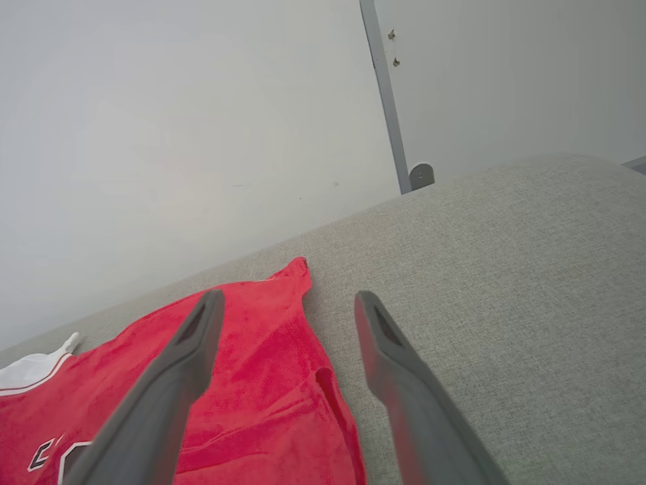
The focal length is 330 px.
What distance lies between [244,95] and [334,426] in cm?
44.1

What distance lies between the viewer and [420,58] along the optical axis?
1.639ft

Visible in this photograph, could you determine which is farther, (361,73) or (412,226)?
(361,73)

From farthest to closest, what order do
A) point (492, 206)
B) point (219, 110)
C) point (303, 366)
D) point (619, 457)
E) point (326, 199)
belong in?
1. point (326, 199)
2. point (219, 110)
3. point (492, 206)
4. point (303, 366)
5. point (619, 457)

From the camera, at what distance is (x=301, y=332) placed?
0.808ft

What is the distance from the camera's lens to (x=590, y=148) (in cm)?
64.2

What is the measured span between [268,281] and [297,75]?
1.049ft

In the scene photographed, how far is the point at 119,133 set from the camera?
0.470 m

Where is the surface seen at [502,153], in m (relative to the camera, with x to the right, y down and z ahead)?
(0.315, -0.156, 0.620)

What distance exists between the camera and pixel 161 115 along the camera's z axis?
1.535ft

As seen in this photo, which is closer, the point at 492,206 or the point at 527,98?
the point at 492,206

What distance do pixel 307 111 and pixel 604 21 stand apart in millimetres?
458

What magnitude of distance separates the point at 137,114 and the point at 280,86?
21.6 centimetres

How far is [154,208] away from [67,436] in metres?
0.381

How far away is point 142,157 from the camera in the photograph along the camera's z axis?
0.497 metres

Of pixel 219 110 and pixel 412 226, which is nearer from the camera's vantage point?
pixel 412 226

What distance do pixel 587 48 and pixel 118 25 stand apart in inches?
26.80

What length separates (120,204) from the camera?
1.750ft

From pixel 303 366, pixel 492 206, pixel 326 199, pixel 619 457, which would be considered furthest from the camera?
pixel 326 199

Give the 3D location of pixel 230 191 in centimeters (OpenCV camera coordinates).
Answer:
(-15.7, -8.7, 55.4)

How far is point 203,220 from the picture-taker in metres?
0.576

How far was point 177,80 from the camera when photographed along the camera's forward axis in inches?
17.57

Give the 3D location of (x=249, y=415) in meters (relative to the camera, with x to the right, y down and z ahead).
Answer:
(-0.050, 0.118, 0.223)
